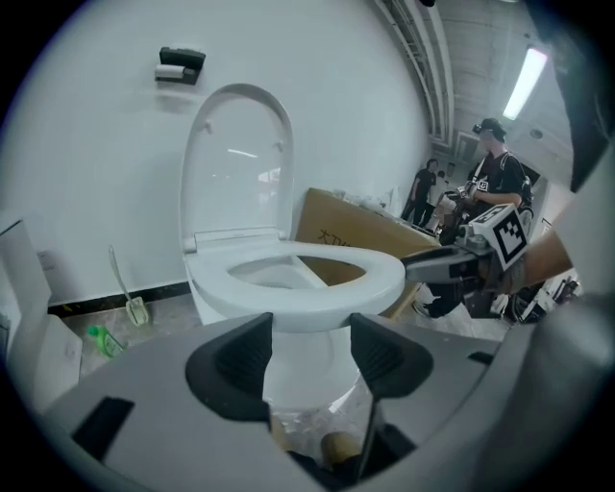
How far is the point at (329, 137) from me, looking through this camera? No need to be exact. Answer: 0.82 meters
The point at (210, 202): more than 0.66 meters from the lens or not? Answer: no
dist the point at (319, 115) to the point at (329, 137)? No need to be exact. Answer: 0.16 meters
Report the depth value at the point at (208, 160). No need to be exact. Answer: 0.34 meters
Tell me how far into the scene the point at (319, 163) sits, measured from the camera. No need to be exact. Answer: 0.89 meters
